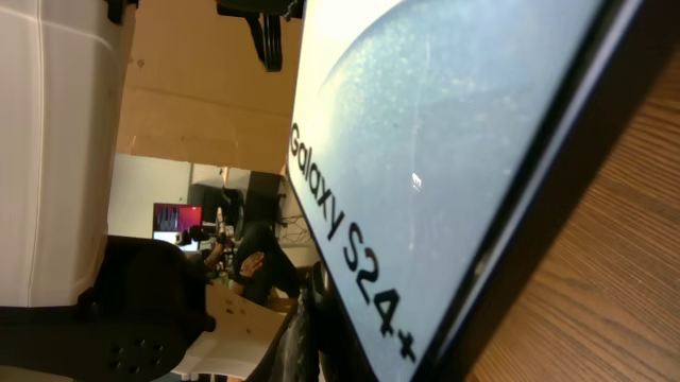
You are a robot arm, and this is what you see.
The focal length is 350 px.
(1) Between the spot at <131, 172> and the spot at <252, 207>, what's the distance (m)? Round it. Tell me briefly.
Solution: About 1.19 m, straight-line.
(2) Between the spot at <80, 351> and the spot at <274, 193>, what's the distance (m)? Round it. Tell me briefly.
Solution: About 3.43 m, straight-line.
(3) Between the spot at <560, 279> and the spot at <628, 334>, what's the distance (m)? Round it. Tell me briefly.
Solution: About 0.07 m, straight-line.
(4) How far does the spot at <80, 351> lie from the point of view of this shot (m)? Round it. Tell me briefly.
Solution: 0.22 m.
(5) Distance of the spot at <47, 49> from the lens (m)? Round it. Tell me briefly.
Solution: The depth is 0.15 m.
(6) If I'm looking through this camera, how far away is the spot at <560, 279> (m)? Round it. Tell me briefly.
Solution: Its depth is about 0.34 m.
(7) Depth of the spot at <131, 172> from the viewer (m)? Round it. Tell me briefly.
Solution: 3.30 m or so.
(8) distance camera the spot at <628, 334>
In m, please. Round it. Tell me briefly.
Solution: Close to 0.28 m.
